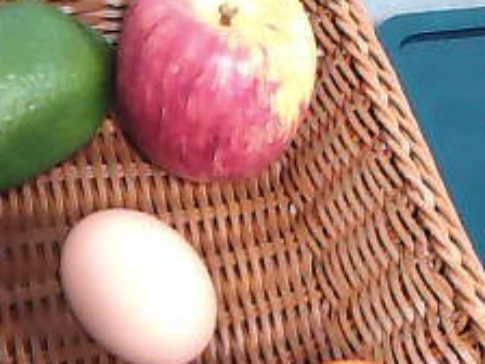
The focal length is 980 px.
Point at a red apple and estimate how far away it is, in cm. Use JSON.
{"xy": [217, 42], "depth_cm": 32.4}
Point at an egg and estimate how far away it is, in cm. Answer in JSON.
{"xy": [139, 291], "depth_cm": 30.4}
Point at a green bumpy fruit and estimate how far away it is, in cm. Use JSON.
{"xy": [1, 96], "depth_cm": 31.6}
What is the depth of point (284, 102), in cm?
34.0
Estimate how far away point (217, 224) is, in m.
0.373
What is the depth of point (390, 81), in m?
0.360
